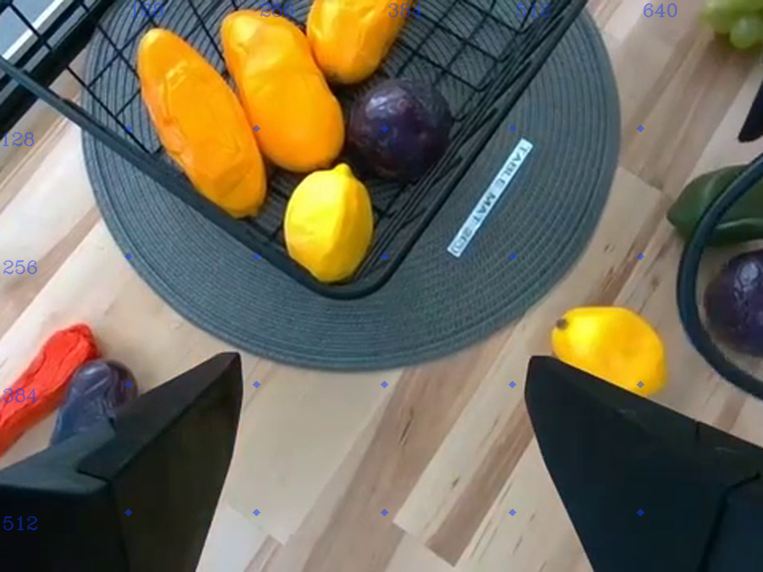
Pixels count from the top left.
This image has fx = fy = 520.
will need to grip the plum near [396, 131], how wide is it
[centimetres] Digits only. 6.2
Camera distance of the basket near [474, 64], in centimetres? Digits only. 36.5
